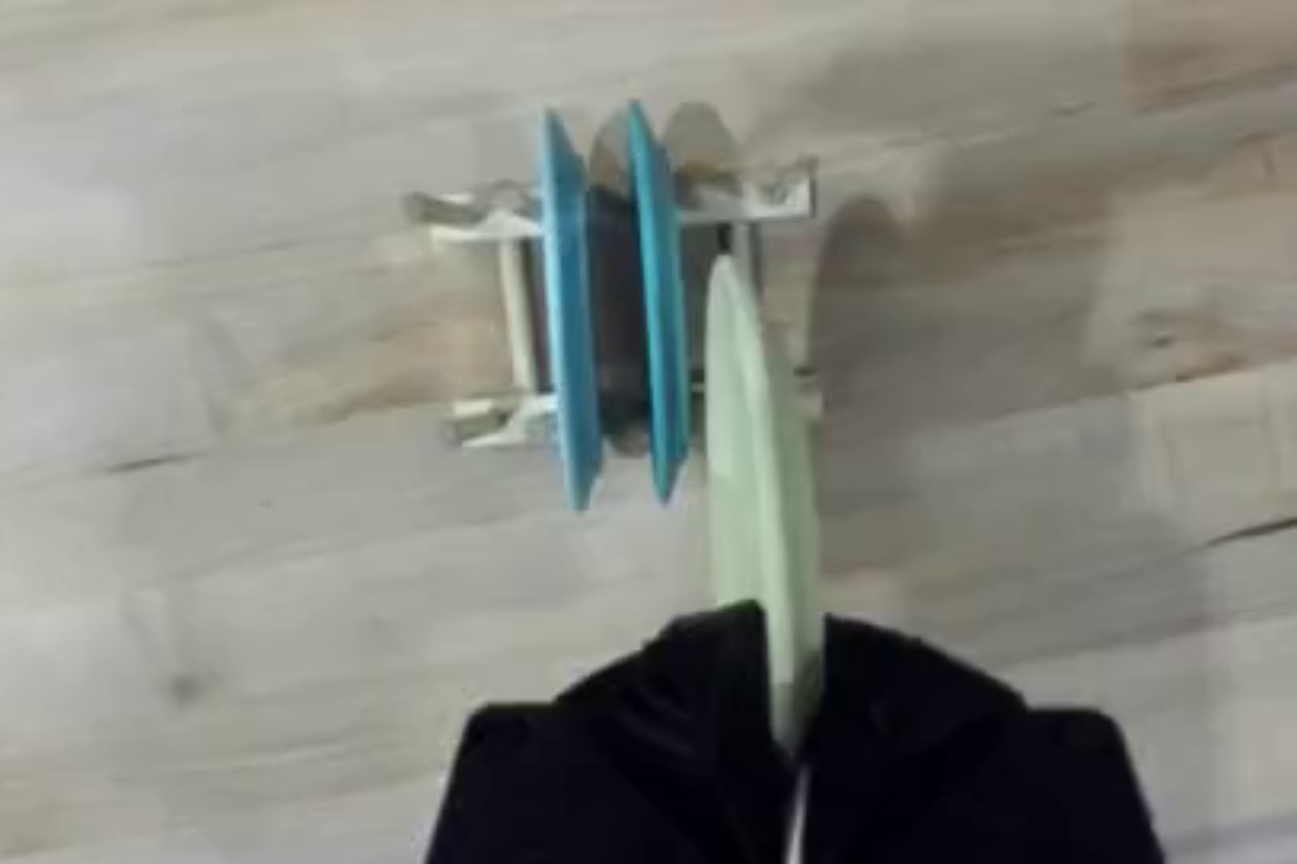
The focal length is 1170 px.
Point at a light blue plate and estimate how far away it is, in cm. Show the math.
Location: (565, 189)
Edges: (560, 118), (579, 507)
Size in the image = √((579 - 560)² + (507 - 118)²) = 389 px
Physical size ≈ 10.7 cm
Distance from the camera = focal length · physical size / size in the image = 1170 · 10.7 / 389 = 32.2 cm
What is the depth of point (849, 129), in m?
0.39
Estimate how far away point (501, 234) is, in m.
0.38
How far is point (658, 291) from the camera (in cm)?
28.9
